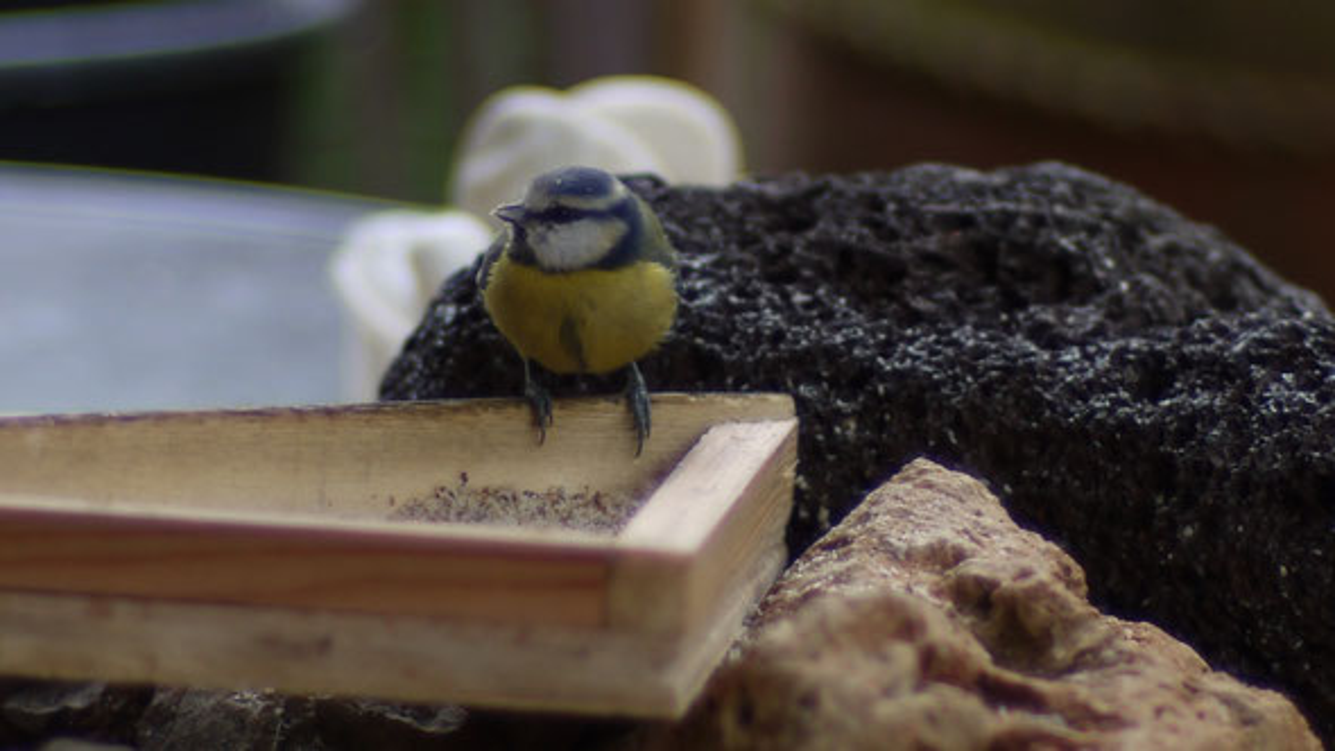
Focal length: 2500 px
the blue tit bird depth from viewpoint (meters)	0.566
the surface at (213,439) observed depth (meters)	0.510
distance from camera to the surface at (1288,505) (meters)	0.535
